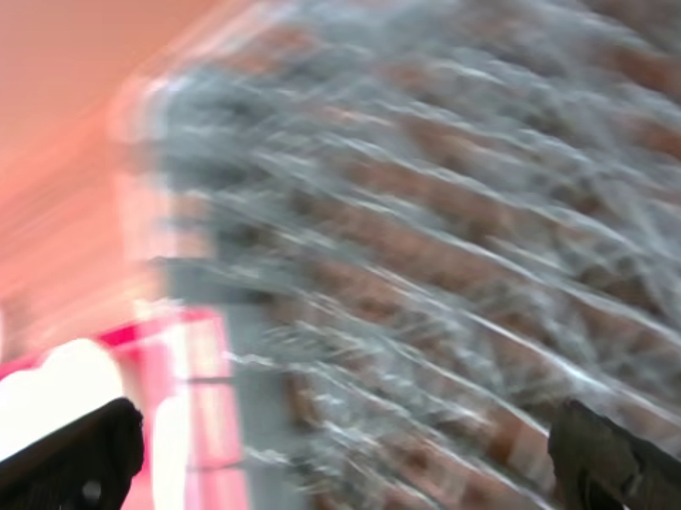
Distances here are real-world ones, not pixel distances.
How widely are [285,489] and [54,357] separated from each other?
261mm

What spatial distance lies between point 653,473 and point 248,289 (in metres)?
0.324

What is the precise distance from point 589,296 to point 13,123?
64.6 cm

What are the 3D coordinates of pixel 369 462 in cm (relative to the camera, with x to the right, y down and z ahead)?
(1.9, 13.8, 30.4)

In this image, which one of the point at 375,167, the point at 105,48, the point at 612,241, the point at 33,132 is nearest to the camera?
the point at 612,241

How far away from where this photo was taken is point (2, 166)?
0.634m

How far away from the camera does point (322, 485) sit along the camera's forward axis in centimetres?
31.5

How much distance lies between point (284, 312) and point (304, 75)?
18.5 cm

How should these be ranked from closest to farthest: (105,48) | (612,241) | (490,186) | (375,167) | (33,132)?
(612,241) < (490,186) < (375,167) < (105,48) < (33,132)

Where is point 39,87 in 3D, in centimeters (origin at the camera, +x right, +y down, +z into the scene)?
(-33.7, -18.8, 51.2)

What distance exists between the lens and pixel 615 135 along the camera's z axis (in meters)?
0.264

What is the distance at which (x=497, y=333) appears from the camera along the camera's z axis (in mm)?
276

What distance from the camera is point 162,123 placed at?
0.353 meters

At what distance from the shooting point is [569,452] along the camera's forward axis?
87 mm

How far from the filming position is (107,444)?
82 mm

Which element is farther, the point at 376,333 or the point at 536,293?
the point at 376,333

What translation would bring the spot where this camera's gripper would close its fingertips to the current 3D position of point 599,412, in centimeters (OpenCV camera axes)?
(13.7, 5.0, 14.7)

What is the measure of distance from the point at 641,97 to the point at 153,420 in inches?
17.31

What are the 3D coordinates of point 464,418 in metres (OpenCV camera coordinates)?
(0.076, 0.100, 0.279)

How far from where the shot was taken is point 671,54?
257mm

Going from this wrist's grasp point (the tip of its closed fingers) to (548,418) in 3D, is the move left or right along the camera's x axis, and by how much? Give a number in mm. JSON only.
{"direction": "right", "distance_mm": 116}

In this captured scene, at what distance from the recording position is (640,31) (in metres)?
0.267

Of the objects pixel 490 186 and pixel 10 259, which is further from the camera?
pixel 10 259

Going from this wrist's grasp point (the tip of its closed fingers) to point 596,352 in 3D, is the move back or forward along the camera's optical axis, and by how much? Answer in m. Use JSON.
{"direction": "forward", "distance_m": 0.153}

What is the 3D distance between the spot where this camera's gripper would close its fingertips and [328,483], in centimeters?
25.0

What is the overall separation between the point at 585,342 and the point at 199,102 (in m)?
0.317
